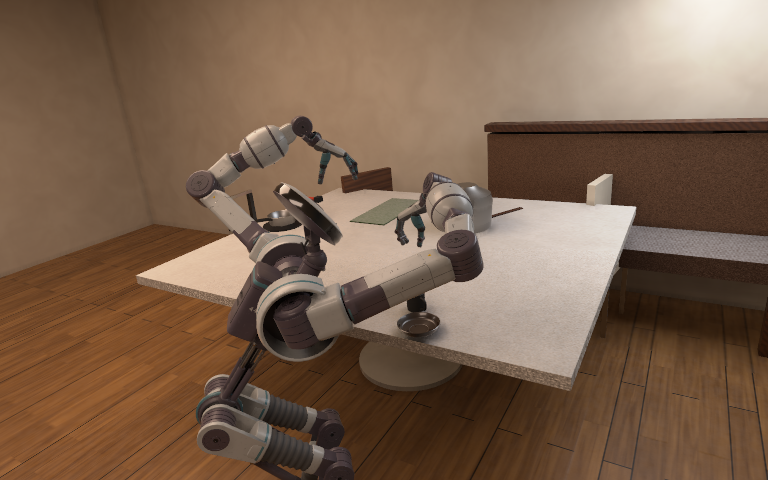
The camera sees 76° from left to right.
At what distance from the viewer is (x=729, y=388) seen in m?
2.556

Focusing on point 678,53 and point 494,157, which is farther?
point 494,157

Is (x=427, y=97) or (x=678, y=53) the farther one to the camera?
(x=427, y=97)

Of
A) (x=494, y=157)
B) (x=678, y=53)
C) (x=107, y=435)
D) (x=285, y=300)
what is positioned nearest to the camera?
(x=285, y=300)

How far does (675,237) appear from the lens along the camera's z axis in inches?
118.45

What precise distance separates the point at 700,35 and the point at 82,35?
5905 mm

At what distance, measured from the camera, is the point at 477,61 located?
3.631 meters

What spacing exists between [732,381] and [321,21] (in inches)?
151.51

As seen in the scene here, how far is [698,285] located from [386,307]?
9.680ft

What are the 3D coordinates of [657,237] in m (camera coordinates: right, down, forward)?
(1.676, -0.015, 3.033)

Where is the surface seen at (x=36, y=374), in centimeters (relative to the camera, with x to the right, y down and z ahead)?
(-229.1, 88.7, 326.3)

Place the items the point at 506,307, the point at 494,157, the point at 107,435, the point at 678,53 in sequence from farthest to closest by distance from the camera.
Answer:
the point at 494,157
the point at 678,53
the point at 107,435
the point at 506,307

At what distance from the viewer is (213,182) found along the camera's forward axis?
184.7 centimetres

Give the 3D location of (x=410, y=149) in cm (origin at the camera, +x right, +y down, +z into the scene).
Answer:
(22.3, -76.1, 416.1)

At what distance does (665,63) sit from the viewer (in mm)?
3049

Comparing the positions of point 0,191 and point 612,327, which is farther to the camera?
point 0,191

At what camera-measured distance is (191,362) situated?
323.7 centimetres

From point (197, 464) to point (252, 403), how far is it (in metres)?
0.973

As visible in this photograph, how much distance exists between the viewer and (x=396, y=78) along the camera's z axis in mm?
4009

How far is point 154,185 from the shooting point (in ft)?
20.301

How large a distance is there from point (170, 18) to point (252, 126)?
1.422 m

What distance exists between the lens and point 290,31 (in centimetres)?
438.0

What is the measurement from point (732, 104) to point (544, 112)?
1098 mm
